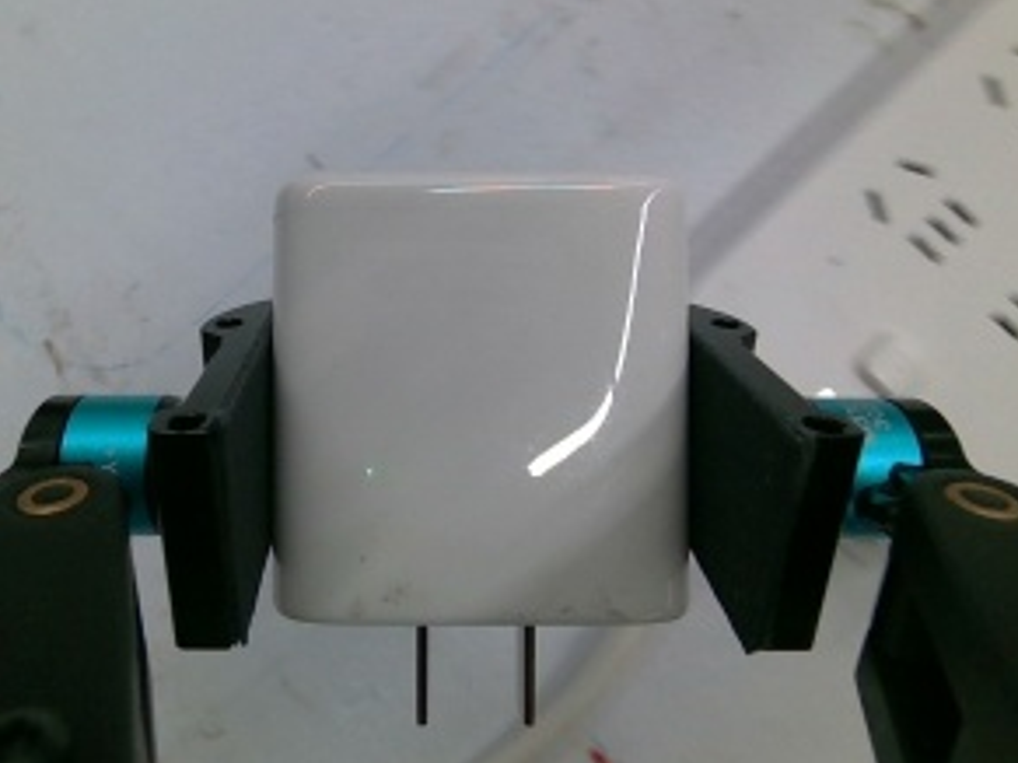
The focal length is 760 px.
Looking at the white USB charger block at (481, 292) and the power strip at (928, 274), the camera sits closer to the white USB charger block.
A grasp on the white USB charger block at (481, 292) requires a jaw opening of about 48 millimetres.
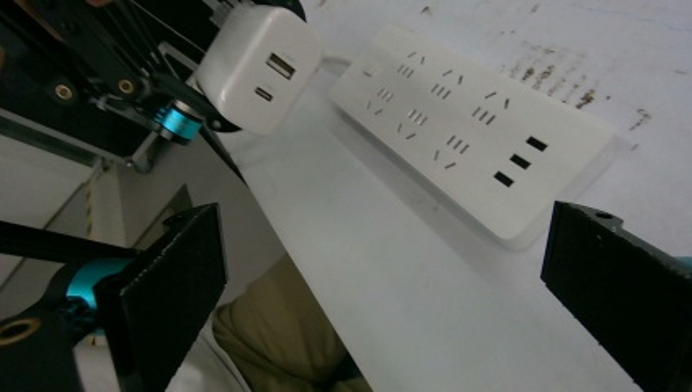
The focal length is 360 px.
Looking at the power strip at (505, 147) and the white plug-in adapter at (263, 57), the camera sits closer to the white plug-in adapter.
A grasp on the power strip at (505, 147) requires a jaw opening of about 85 millimetres.
